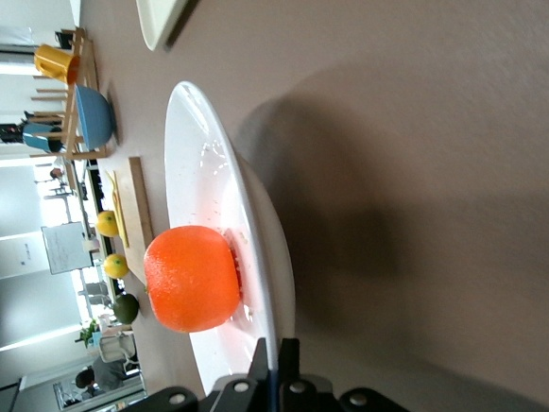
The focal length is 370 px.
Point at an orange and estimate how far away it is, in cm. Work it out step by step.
Position in the image: (190, 265)
Opposite edges: (181, 227), (201, 330)
Apparent span = sqrt((201 - 181)^2 + (330 - 227)^2) = 105 px
Real span ≈ 6.6 cm
Distance = focal length * real span / apparent span = 370 * 6.6 / 105 = 23.3 cm
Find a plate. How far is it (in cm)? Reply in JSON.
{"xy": [214, 191], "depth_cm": 25.1}
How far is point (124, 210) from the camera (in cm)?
77.2
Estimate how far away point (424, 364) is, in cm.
15.6
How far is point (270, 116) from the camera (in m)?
0.23
